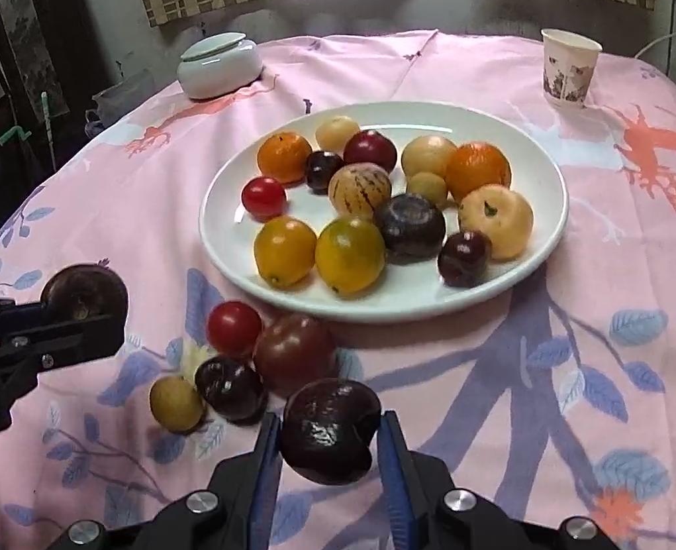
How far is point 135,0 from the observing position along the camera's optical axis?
1.161 m

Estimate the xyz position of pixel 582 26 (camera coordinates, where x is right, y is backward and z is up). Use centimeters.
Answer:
(66.1, -81.5, 70.3)

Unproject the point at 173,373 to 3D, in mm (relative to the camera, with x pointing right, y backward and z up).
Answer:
(-96, -219, -56)

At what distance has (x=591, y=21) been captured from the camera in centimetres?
78.9

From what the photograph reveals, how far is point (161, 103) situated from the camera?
23.84 inches

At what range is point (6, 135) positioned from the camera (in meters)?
1.313

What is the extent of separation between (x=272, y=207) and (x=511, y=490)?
23.3cm

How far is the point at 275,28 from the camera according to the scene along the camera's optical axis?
115.0 centimetres

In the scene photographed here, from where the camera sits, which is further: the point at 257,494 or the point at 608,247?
the point at 608,247

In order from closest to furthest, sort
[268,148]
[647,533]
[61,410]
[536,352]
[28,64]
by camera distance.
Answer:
[647,533] < [536,352] < [61,410] < [268,148] < [28,64]

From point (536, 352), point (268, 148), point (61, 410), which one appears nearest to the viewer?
point (536, 352)

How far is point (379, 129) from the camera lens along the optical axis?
35.6 centimetres

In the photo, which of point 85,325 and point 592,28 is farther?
point 592,28

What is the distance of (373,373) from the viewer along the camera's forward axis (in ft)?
0.663

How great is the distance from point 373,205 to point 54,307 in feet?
0.627

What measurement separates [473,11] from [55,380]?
1217 mm

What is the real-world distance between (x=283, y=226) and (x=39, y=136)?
6.209 feet

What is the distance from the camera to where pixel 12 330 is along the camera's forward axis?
13.8 centimetres

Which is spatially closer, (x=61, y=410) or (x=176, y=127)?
(x=61, y=410)

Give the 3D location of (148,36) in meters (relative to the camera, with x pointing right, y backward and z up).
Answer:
(-0.723, -1.273, 0.956)

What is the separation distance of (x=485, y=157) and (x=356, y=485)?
206 millimetres

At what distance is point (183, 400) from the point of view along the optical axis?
184mm

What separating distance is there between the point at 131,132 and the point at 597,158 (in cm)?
60.8
